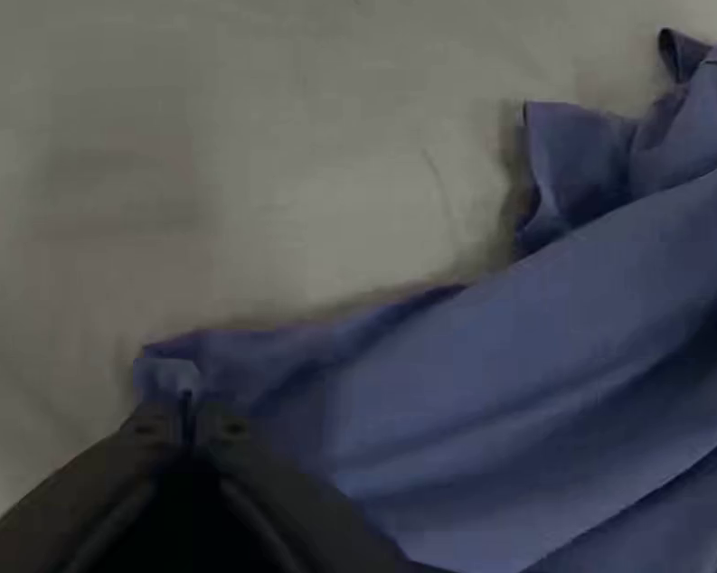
How far is point (11, 540) from where the picture was taken (cm)? 5.6 cm
How far is point (319, 498) from where the picture was taken (cm)? 8.0 cm
How far is point (47, 117) from where the picture was taken (cm)? 11.6 cm
How far is point (140, 36) from where the picture was taken (cm)? 13.2 cm
How far is point (491, 46) from where the picture was taken (cm)? 18.5 cm
How far is point (251, 211) from where the picture was taken (cm)? 13.9 cm
how far away is point (591, 79) from the camera in this shot
(in cm) 20.1 cm
